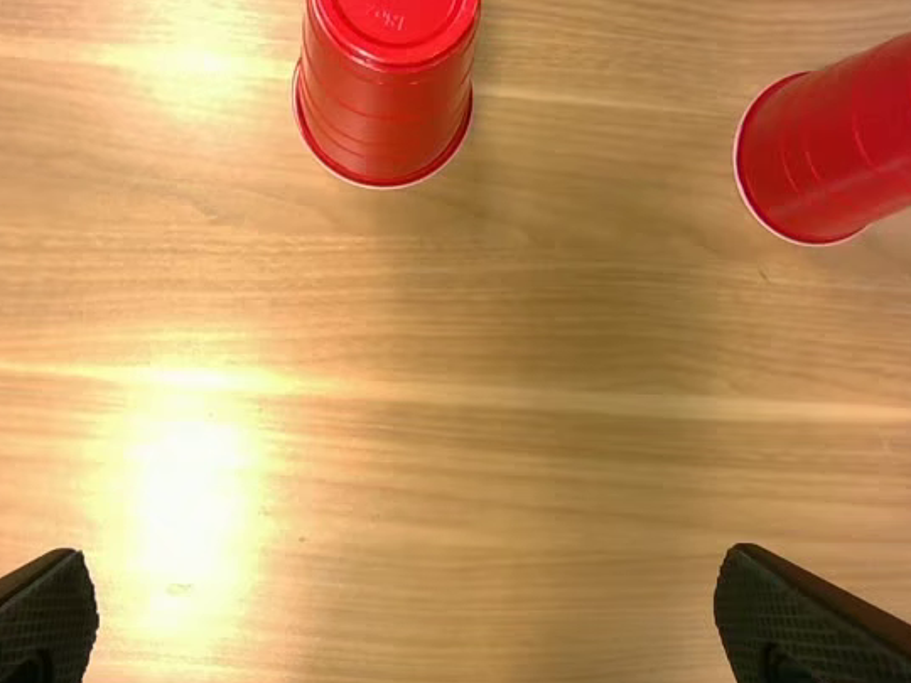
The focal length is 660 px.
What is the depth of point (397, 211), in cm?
35.0
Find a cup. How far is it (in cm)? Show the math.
Location: (834, 144)
Endpoints: (821, 70), (875, 219)
Apparent span = sqrt((875 - 821)^2 + (219 - 70)^2) = 158 px
True span: about 7.8 cm
Depth = focal length * true span / apparent span = 660 * 7.8 / 158 = 32.6 cm
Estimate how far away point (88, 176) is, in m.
0.337
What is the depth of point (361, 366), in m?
0.350
